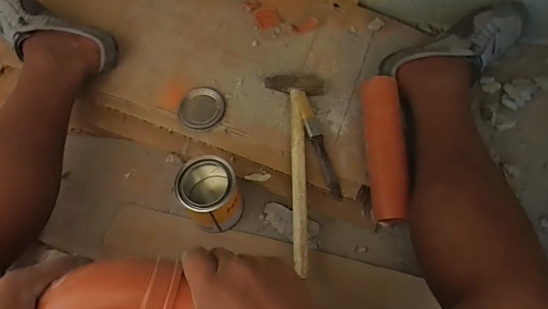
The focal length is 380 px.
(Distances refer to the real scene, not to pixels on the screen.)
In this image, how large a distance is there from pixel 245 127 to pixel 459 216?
1.088 feet

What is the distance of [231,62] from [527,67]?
52.4 cm

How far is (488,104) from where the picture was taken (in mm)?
621

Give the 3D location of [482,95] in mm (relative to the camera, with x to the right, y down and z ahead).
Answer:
(347, -97, 634)

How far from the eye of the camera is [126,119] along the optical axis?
64.4 cm

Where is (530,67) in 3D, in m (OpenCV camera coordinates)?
(0.455, -0.155, 0.678)

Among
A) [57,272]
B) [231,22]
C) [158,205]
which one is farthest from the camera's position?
[231,22]

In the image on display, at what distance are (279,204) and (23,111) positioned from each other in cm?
38.1

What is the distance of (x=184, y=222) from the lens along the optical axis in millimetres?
595

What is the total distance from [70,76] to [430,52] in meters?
0.551

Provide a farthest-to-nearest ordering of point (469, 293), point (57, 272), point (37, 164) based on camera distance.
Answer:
1. point (37, 164)
2. point (469, 293)
3. point (57, 272)

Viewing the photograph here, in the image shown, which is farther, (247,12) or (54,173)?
(247,12)

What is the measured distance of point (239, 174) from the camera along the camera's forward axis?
23.50 inches

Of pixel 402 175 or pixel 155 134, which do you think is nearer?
pixel 402 175

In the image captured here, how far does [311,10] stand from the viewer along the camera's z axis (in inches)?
27.56

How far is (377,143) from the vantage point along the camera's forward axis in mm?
554

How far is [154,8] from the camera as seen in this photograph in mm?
718

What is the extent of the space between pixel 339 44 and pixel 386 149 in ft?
0.760

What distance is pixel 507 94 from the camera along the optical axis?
65.0 centimetres

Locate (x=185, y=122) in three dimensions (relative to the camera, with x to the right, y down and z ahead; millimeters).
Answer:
(-144, -51, 621)

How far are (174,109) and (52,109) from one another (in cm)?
17.4

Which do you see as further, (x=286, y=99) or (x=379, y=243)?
(x=286, y=99)

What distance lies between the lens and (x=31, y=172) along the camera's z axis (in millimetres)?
502
